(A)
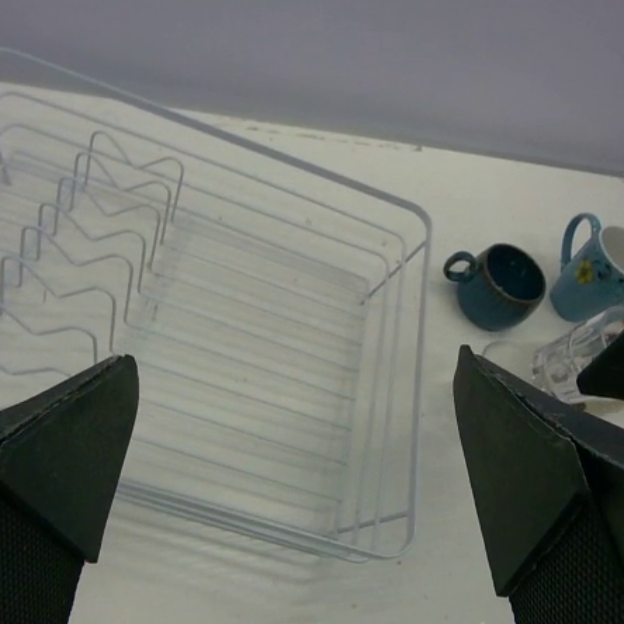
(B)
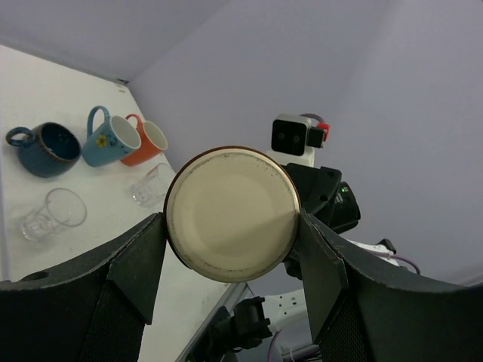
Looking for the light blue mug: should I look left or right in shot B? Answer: Left.
